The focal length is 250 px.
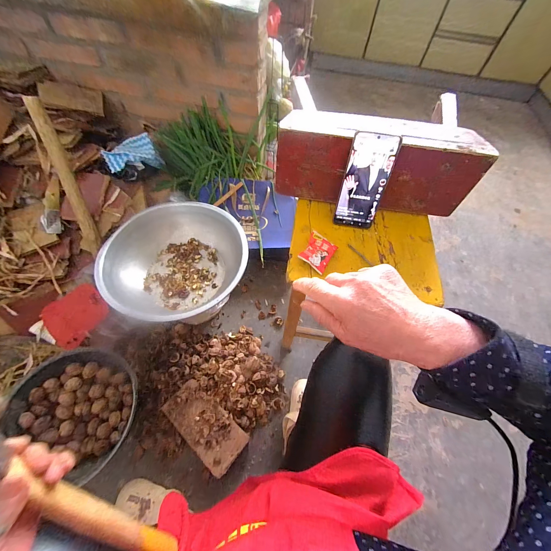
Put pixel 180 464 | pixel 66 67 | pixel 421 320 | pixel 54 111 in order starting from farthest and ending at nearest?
pixel 66 67 → pixel 54 111 → pixel 180 464 → pixel 421 320

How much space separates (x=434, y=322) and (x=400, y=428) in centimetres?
72.8

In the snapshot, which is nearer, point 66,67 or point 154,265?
point 154,265

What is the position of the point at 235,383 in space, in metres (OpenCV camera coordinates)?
(-0.116, 0.316, 0.733)

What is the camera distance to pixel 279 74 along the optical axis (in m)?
0.854

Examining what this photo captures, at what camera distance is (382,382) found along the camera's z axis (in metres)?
0.436

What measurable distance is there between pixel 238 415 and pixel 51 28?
1298 mm

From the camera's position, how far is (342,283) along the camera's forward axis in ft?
0.828

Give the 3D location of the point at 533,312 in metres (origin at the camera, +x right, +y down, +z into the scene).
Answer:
(1.097, 0.159, 1.069)

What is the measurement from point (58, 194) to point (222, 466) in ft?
3.193

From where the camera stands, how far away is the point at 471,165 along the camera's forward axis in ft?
1.397

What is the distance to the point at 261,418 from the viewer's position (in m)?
0.746

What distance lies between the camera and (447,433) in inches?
30.00

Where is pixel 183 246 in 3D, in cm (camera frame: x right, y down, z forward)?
(-29.6, -9.5, 81.4)

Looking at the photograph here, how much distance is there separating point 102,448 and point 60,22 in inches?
48.36

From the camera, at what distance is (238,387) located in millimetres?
730

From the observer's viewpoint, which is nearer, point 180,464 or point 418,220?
point 418,220

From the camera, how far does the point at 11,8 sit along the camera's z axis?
0.749 meters

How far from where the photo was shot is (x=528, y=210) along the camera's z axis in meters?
1.499

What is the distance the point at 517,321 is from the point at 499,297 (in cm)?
10.9

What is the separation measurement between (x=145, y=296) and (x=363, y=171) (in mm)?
638

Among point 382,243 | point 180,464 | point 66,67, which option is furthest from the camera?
point 66,67

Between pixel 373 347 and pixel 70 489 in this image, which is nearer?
pixel 373 347
